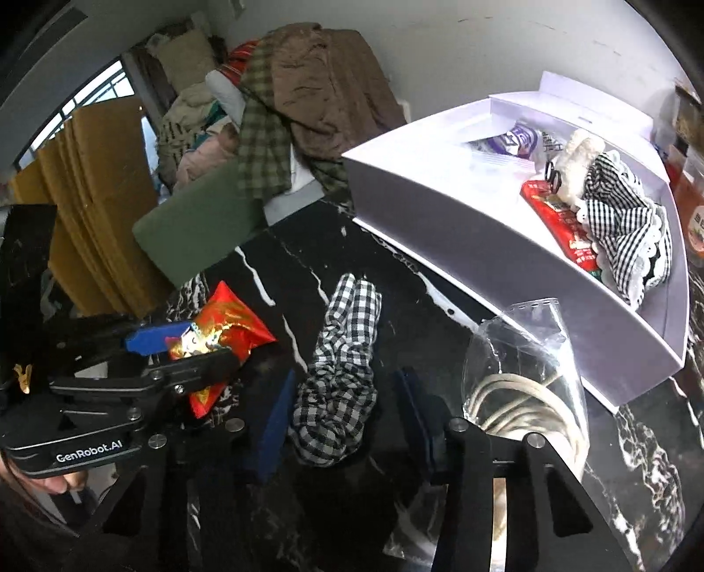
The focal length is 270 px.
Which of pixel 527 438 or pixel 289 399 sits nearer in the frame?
pixel 527 438

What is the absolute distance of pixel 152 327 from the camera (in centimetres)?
13.5

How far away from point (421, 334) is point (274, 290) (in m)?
0.102

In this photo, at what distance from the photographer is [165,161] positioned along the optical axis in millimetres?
1412

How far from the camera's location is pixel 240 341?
0.141 metres

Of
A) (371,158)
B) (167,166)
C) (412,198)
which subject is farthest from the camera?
(167,166)

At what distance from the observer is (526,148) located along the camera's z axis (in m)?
0.164

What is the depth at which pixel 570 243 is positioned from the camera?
0.447 feet

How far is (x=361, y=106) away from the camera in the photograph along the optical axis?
0.600 metres

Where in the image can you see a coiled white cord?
(524, 396)

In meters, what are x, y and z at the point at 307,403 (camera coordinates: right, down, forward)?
(-0.016, 0.042, 0.104)

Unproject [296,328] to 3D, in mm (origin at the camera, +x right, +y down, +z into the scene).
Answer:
(-31, 17, 160)

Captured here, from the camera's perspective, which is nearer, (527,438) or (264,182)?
(527,438)

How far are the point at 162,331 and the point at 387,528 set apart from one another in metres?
0.163

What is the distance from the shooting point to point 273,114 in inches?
20.27

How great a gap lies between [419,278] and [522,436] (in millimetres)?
108

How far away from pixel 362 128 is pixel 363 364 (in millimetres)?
715

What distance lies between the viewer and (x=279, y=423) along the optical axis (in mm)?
87

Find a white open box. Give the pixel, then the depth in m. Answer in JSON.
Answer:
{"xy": [506, 247], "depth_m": 0.103}
